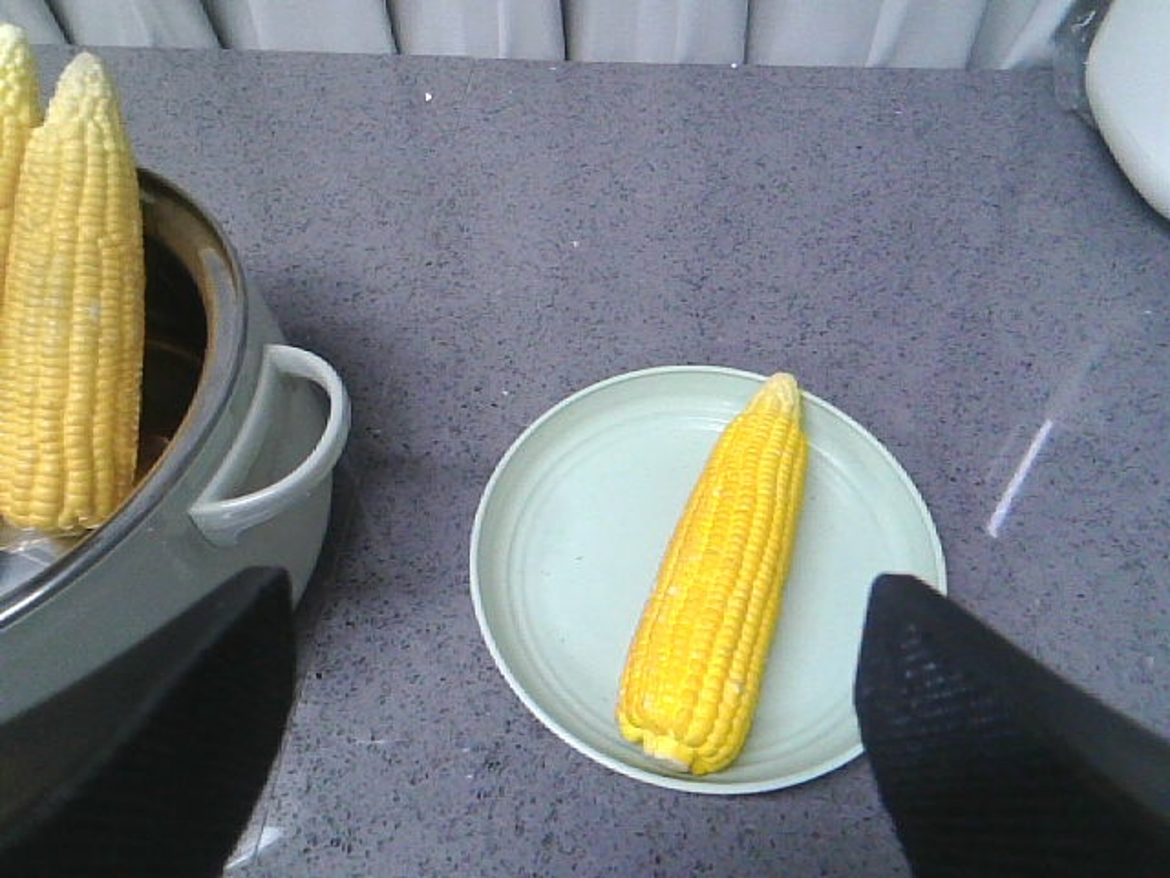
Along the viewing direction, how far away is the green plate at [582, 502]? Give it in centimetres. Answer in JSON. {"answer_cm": 41.6}
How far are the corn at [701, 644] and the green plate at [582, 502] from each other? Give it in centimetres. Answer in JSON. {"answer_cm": 10.4}
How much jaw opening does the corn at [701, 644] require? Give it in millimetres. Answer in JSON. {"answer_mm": 47}
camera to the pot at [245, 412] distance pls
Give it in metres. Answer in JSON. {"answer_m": 0.306}
